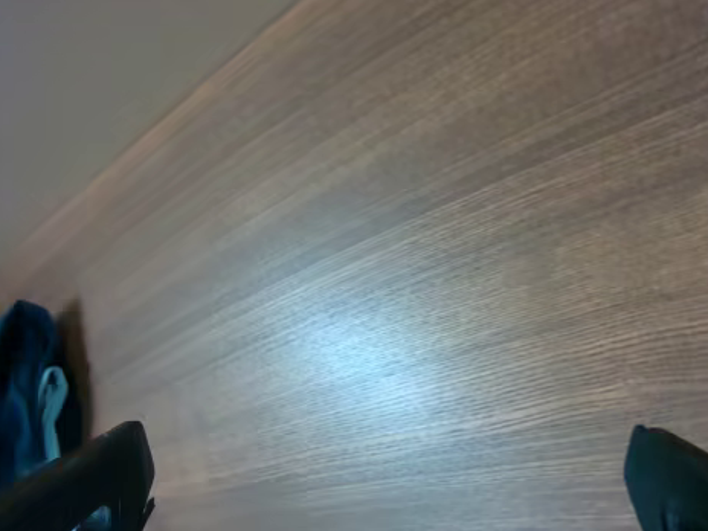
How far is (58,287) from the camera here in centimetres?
66.5

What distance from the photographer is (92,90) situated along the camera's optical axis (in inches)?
19.53

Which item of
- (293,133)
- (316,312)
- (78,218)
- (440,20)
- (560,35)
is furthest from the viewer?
(78,218)

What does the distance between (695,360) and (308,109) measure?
1.092 ft

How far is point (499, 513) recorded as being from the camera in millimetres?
292

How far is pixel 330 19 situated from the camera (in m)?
0.415

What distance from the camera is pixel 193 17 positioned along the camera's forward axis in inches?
17.19

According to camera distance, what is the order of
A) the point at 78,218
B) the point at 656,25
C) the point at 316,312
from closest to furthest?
the point at 656,25
the point at 316,312
the point at 78,218

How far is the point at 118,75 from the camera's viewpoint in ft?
1.586

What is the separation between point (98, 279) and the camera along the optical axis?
0.605 metres

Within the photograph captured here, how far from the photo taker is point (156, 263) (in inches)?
21.06

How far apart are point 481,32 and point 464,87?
3.8 centimetres

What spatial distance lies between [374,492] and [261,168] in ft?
0.926

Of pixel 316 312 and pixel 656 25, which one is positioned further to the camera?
pixel 316 312

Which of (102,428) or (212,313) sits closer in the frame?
(212,313)

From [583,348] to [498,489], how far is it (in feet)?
0.333

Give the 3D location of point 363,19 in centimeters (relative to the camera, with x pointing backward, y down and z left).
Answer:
(-39.3, -19.6, -0.9)

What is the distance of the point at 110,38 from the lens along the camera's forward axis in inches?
17.36

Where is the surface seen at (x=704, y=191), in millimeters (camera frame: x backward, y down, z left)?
(-241, -39, -182)

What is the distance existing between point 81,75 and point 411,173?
13.06 inches

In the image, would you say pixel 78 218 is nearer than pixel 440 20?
No

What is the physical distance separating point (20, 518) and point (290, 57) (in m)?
0.431

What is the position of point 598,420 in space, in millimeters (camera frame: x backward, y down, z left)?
(-262, 86, -136)
